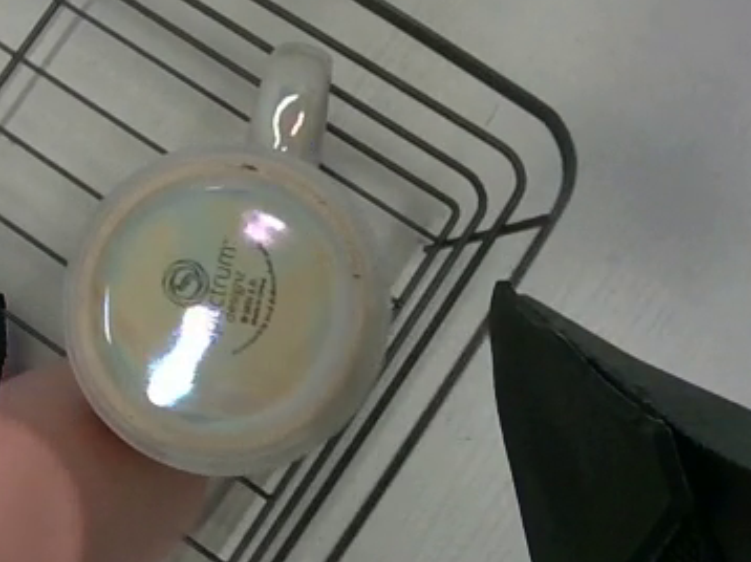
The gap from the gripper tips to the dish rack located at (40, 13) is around 10.7 inches.
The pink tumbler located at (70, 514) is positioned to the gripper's left.
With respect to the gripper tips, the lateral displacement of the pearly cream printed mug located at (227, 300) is 0.3 inches to the left.
